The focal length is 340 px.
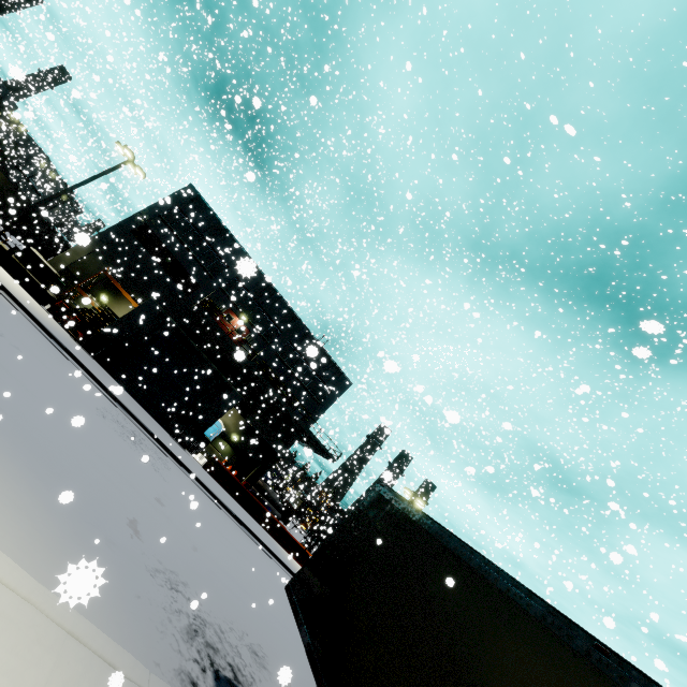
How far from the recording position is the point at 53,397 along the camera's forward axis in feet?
35.0

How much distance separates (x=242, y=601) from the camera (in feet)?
34.1

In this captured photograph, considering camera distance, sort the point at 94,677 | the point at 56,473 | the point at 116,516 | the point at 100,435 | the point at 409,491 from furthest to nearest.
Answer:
the point at 409,491 → the point at 100,435 → the point at 116,516 → the point at 56,473 → the point at 94,677

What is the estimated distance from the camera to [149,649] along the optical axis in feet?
17.6

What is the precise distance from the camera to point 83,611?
4848 mm

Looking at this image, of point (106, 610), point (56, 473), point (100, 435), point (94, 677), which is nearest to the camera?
point (94, 677)

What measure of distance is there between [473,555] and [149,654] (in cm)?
518

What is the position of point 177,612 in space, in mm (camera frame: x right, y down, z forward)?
(-3331, 5400, 6898)

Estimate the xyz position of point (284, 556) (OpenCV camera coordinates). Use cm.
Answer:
(-383, 1394, 2247)

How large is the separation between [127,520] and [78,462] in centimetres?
192

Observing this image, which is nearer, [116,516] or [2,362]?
[116,516]

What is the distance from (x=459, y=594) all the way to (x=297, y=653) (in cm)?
949

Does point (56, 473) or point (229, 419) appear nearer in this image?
point (56, 473)

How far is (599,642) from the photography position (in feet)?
11.3

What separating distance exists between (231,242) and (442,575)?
33.3 metres

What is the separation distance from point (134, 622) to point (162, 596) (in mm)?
1457

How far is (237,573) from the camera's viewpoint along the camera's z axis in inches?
482

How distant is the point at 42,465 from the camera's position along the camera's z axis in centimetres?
702

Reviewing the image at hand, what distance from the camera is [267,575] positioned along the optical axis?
15727 millimetres

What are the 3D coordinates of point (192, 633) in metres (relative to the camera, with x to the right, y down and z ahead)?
(-2.96, 5.71, 6.75)

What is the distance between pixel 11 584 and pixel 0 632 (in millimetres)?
620

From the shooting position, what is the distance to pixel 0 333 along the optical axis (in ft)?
37.1
